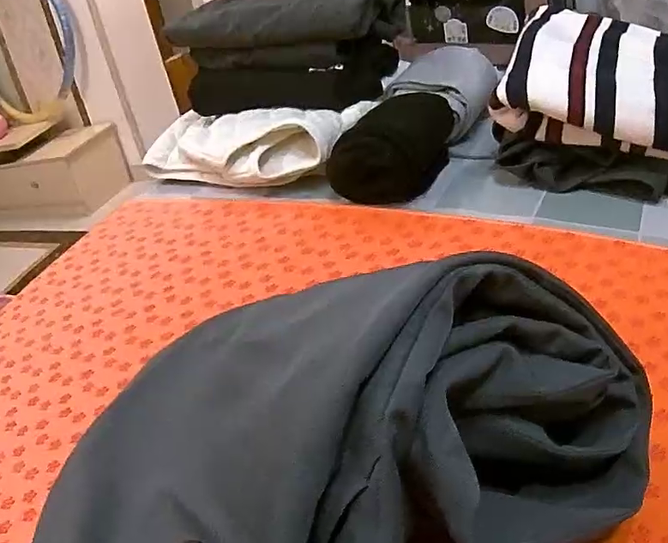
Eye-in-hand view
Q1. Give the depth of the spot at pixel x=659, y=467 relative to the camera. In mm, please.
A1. 309 mm

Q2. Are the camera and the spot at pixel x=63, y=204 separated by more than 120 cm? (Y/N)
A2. Y

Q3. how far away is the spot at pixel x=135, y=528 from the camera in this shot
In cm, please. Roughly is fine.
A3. 31 cm

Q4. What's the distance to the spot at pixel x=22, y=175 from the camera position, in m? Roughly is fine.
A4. 2.95 m

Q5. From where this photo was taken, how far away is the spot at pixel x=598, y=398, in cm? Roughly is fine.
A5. 28 cm

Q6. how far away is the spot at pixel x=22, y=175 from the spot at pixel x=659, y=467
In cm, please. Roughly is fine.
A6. 324 cm

